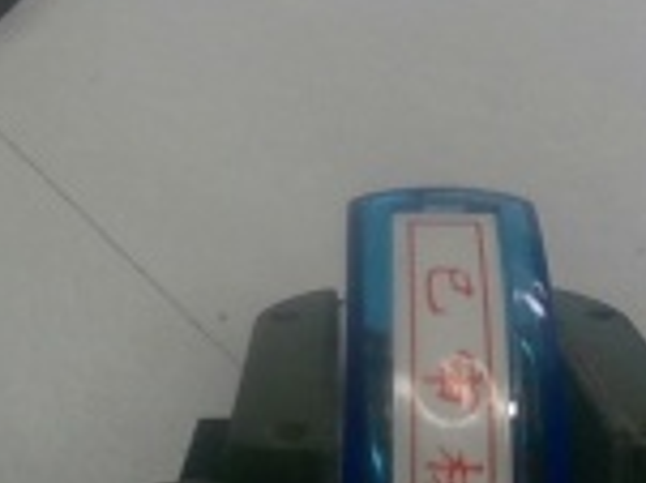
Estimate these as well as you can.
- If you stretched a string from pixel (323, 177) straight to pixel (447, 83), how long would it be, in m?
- 0.030 m
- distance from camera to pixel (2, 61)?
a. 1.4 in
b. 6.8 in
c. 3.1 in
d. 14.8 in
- b. 6.8 in
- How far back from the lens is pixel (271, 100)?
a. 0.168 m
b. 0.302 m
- a. 0.168 m
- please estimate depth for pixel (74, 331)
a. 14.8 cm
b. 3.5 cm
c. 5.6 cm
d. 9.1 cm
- a. 14.8 cm
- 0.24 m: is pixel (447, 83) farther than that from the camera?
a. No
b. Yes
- a. No
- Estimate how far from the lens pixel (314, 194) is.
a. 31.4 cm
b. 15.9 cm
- b. 15.9 cm
